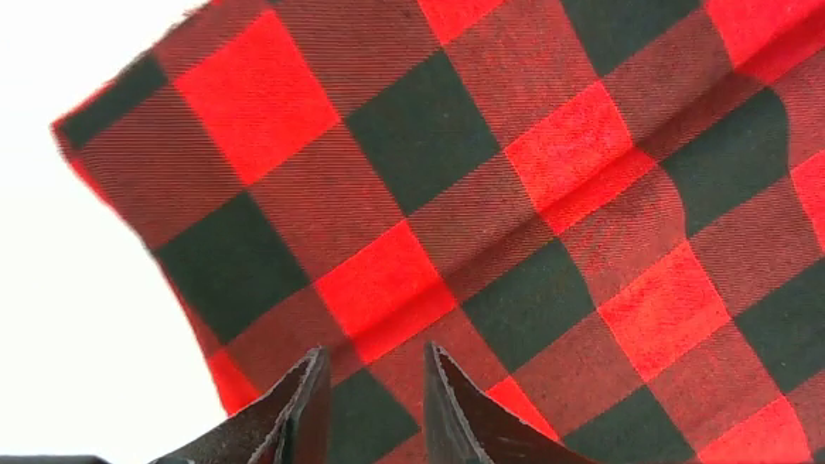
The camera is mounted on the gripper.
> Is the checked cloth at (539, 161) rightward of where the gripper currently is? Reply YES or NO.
YES
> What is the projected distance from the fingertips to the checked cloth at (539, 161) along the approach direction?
Around 2.8 in forward.
